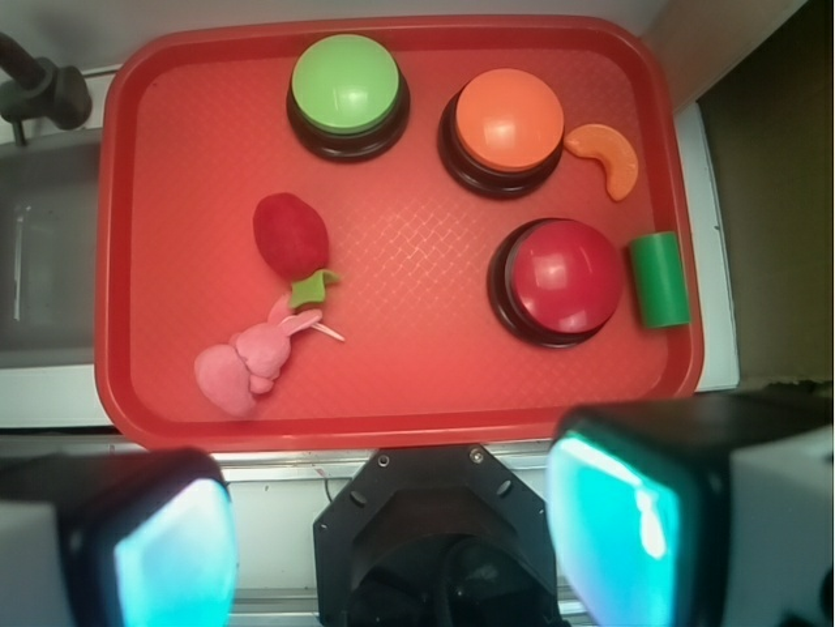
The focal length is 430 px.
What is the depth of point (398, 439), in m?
0.277
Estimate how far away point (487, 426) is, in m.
0.283
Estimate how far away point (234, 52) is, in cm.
30.3
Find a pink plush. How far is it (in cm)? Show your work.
Position in the image: (232, 371)
Edges: (210, 398), (291, 311)
Span in pixels = sqrt((291 - 210)**2 + (398 - 311)**2) = 119 px
Real span ~ 7.4 cm
Distance from the camera = focal length * real span / span in pixels = 430 * 7.4 / 119 = 26.7 cm
